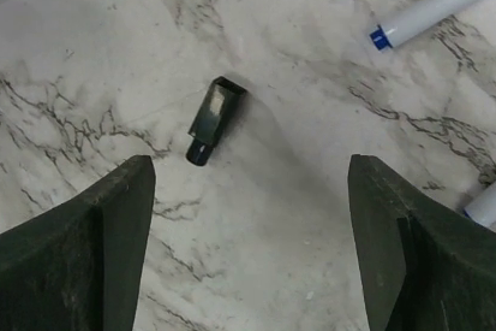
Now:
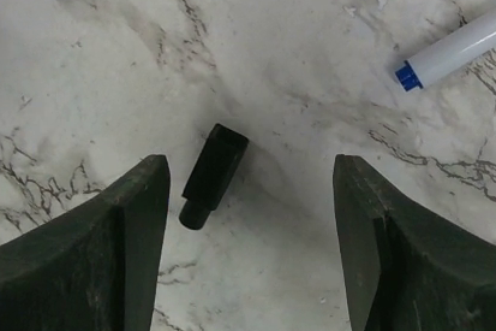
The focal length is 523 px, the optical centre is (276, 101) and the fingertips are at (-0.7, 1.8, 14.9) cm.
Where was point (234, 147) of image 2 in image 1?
[236, 96]
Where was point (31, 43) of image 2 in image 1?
[77, 6]
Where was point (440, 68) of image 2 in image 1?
[407, 31]
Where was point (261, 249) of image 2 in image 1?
[255, 192]
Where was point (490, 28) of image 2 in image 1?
out of view
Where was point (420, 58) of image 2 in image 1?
[391, 23]
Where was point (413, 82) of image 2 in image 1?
[383, 43]
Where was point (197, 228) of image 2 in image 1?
[202, 164]
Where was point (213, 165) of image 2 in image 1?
[215, 112]
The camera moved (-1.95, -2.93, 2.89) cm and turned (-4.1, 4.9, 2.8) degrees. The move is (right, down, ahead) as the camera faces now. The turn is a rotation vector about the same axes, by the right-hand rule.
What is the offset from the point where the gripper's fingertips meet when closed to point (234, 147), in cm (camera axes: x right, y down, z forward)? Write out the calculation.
In image 1: (236, 96)
Lens distortion: small
With the camera's turn undone = (236, 96) rotated by (4.1, -4.9, -2.8) degrees = (189, 61)
Shift in y = 61 - 147 = -86 px
Pixels from centre = 61 - 101 = -40 px
Depth = (focal length × move down - pixels from centre × move ahead) / shift = (523 × (-2.93) - (-40) × 2.89) / (-86) = (-1532.39 - (-115.6)) / (-86) = -1416.79 / (-86) = 16.5 cm
Right of the camera = (x - centre x) × depth / focal length = (234 - 276) × 16.5 / 523 = -1.3 cm
Down from the camera = (y - centre y) × depth / focal length = (147 - 101) × 16.5 / 523 = 1.5 cm
From the fingertips = (right, down, depth) - fingertips = (-1.3, 1.5, 16.5) - (-0.7, 1.8, 14.9) = (-0.6, -0.3, 1.6) cm
If I closed now, would that point be between the fingertips? maybe
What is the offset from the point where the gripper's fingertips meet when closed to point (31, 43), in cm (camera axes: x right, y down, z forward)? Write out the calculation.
In image 1: (77, 6)
Lens distortion: small
With the camera's turn undone = (77, 6) rotated by (4.1, -4.9, -2.8) degrees = (15, -26)
Shift in y = -26 - 43 = -69 px
Pixels from centre = -26 - 101 = -127 px
Depth = (focal length × move down - pixels from centre × move ahead) / shift = (523 × (-2.93) - (-127) × 2.89) / (-69) = (-1532.39 - (-367.03)) / (-69) = -1165.36 / (-69) = 16.9 cm
Right of the camera = (x - centre x) × depth / focal length = (31 - 276) × 16.9 / 523 = -7.9 cm
Down from the camera = (y - centre y) × depth / focal length = (43 - 101) × 16.9 / 523 = -1.9 cm
From the fingertips = (right, down, depth) - fingertips = (-7.9, -1.9, 16.9) - (-0.7, 1.8, 14.9) = (-7.2, -3.7, 2.0) cm
If I closed now, would that point be between the fingertips? no
